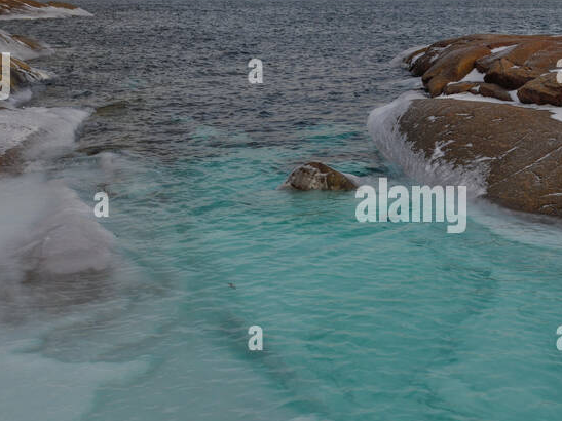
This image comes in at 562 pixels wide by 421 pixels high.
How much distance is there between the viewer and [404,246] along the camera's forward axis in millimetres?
13507

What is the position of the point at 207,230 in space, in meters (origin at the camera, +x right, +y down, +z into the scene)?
(-1.56, 0.47, 15.46)

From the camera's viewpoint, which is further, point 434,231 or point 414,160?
point 414,160

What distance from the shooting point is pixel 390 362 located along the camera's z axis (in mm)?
9343

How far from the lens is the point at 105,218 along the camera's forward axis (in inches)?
640

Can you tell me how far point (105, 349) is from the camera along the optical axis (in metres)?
10.2

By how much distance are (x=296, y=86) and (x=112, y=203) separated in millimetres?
19787

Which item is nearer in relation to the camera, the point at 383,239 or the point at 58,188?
the point at 383,239

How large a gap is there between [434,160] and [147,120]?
1411 centimetres

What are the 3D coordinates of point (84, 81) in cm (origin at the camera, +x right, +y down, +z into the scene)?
(-1004, -673, 3866)

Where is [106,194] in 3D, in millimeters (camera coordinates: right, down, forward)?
(-4251, -353, 18067)

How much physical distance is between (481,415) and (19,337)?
6.91 m

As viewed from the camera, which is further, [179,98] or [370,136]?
[179,98]

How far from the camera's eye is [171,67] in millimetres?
45781

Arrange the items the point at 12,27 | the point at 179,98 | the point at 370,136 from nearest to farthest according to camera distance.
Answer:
the point at 370,136 → the point at 179,98 → the point at 12,27

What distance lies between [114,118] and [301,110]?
736 cm

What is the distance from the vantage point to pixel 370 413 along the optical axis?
27.2ft

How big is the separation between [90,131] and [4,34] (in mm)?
25715

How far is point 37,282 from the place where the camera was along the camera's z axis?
41.3 ft

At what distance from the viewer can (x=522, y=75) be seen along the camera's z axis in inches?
783

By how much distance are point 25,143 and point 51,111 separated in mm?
5789

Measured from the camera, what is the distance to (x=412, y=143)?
19021 mm

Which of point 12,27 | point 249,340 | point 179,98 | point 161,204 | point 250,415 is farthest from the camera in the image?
point 12,27
